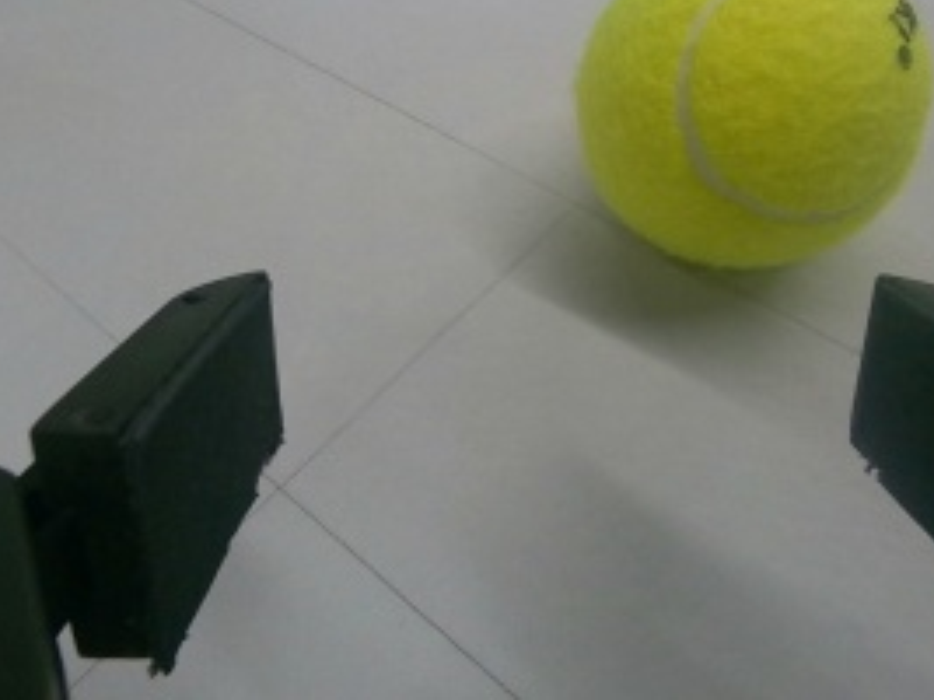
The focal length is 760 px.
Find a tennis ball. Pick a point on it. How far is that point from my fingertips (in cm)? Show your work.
Where the fingertips would meet: at (555, 338), depth: about 11.2 cm
Tennis ball: at (757, 82), depth: about 12.3 cm
Forward = object depth - fingertip depth = 12.3 - 11.2 = 1.1 cm
Right of the fingertips: about 3.4 cm
Down from the fingertips: about -4.1 cm
Straight-line distance = sqrt(forward^2 + right^2 + down^2) = sqrt(1.1^2 + 3.4^2 + (-4.1)^2) = 5.4 cm
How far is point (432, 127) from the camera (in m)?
0.200
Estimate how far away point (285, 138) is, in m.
0.198
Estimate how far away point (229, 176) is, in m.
0.189
